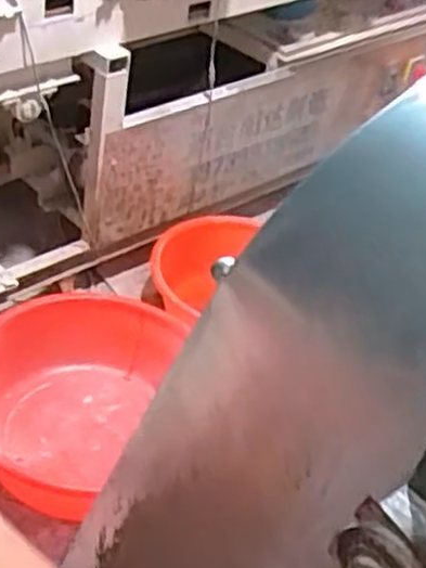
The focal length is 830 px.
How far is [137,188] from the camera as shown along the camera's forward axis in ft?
6.857

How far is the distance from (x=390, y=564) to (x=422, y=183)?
0.158 metres

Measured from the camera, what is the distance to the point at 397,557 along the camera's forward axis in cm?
29.1

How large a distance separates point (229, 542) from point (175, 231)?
193.0 centimetres

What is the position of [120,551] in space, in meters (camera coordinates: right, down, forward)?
(-0.047, 0.136, 0.416)

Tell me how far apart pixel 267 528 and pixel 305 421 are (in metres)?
0.052

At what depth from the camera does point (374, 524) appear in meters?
0.299

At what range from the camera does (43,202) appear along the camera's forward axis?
7.330 ft

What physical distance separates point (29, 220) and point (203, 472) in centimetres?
196.6

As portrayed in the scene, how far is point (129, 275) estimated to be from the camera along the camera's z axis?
2.277 metres

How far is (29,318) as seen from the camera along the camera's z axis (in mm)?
1908

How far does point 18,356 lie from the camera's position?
6.182 ft

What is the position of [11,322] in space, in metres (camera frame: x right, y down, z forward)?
(-0.474, 0.090, 1.897)

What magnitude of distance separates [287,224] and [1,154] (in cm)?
203.7

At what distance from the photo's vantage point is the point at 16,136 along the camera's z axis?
2.281m

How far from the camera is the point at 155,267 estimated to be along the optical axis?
2301mm

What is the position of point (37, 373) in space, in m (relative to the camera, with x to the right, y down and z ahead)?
(-0.411, 0.210, 1.893)

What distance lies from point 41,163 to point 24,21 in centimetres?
64.9
